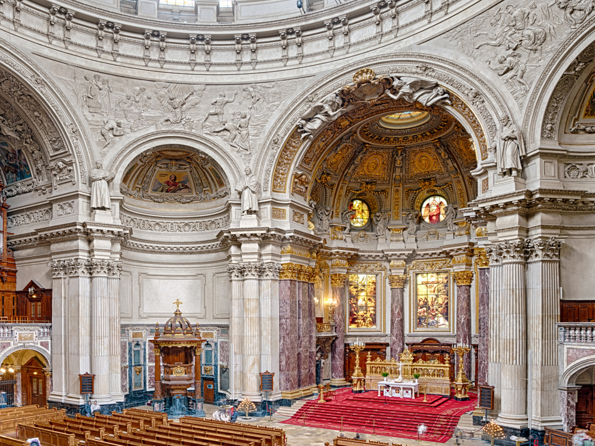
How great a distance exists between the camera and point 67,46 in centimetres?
2604

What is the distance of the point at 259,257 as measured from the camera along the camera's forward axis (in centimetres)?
2787

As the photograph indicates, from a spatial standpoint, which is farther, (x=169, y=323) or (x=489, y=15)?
(x=169, y=323)

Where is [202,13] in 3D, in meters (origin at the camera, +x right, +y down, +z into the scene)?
(-4.65, -10.20, 29.48)

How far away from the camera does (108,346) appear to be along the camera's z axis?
2618cm

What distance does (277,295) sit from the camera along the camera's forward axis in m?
28.0

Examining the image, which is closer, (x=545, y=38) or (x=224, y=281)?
(x=545, y=38)

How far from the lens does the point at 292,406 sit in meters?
27.6

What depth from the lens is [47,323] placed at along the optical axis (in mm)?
26434

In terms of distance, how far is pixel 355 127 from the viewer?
2992 centimetres

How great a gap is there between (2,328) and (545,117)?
22.2 m

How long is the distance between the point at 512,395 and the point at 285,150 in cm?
1366

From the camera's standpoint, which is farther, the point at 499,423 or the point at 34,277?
the point at 34,277

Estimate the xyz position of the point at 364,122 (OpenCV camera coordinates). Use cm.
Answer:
(314, -482, 2972)

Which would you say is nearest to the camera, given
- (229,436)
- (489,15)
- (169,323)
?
(229,436)

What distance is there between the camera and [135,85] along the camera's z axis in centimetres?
2759

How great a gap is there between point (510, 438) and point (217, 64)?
1952cm

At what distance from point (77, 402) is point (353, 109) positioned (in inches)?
686

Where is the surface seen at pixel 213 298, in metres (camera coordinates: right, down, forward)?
(-4.12, 3.66, 29.81)

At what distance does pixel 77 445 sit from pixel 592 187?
18.8 metres

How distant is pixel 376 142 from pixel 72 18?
16169 millimetres

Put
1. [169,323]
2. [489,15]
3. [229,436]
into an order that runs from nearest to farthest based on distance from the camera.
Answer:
[229,436] → [489,15] → [169,323]

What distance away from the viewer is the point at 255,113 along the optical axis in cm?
2845
